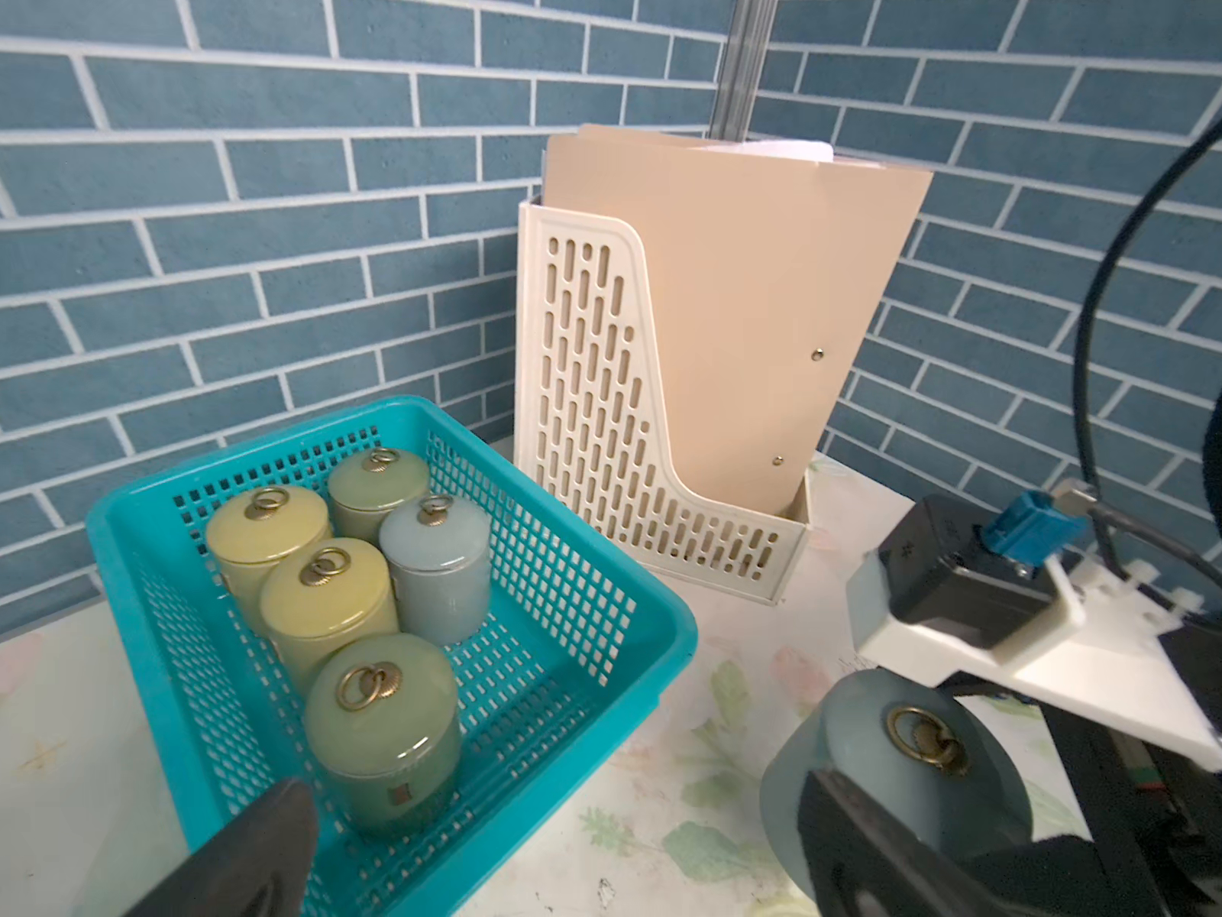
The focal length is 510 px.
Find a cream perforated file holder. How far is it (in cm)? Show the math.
Location: (603, 411)
Edges: (517, 272), (768, 602)
Size in pixels = √((768 - 517)² + (602 - 272)²) = 415 px
True size ≈ 33.9 cm
Distance = focal length · true size / size in pixels = 510 · 33.9 / 415 = 41.7 cm
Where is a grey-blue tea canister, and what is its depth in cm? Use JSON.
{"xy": [861, 738], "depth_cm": 21.9}
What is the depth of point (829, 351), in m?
0.370
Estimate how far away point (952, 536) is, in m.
0.143
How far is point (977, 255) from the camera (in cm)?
52.1
